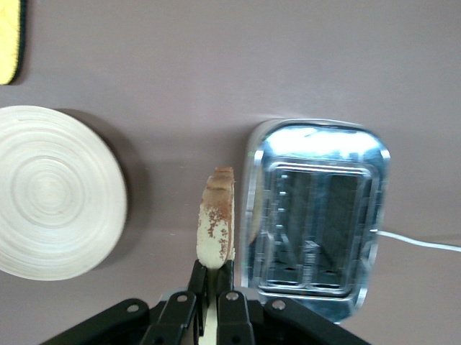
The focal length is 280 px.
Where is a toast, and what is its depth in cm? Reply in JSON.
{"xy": [216, 222], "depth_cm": 14.8}
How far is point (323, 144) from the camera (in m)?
0.30
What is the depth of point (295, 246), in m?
0.33
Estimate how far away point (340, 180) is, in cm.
31.3
